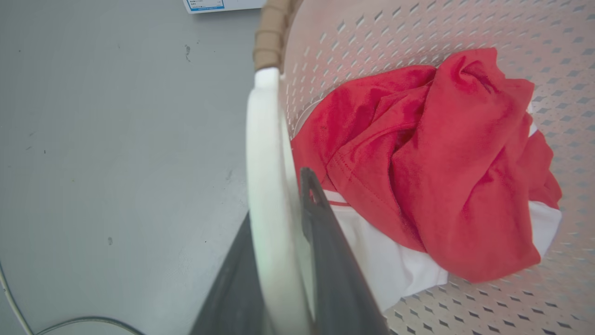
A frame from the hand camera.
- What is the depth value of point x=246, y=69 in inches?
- 19.5 inches
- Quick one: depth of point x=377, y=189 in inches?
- 8.0 inches
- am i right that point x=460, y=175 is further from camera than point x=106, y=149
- no
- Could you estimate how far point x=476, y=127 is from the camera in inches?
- 7.5 inches
